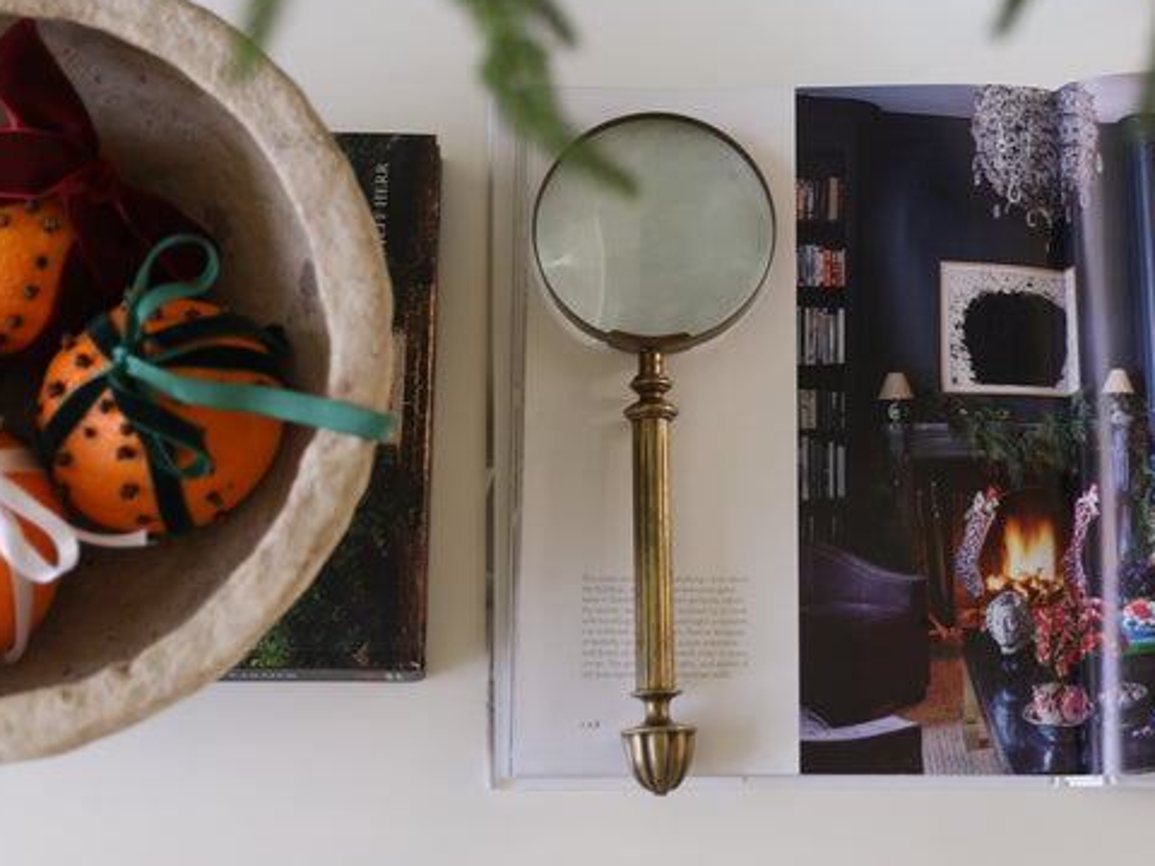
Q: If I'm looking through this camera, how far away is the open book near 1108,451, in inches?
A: It's about 33.9 in away.
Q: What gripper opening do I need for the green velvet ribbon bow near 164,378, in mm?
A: Probably around 102 mm.
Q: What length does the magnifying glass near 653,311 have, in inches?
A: I make the magnifying glass near 653,311 about 10.1 in.
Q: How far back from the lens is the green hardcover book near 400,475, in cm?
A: About 85.3 cm.
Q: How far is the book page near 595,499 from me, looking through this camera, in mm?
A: Somewhere near 862 mm.
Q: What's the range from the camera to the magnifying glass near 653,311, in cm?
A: The depth is 85.3 cm.
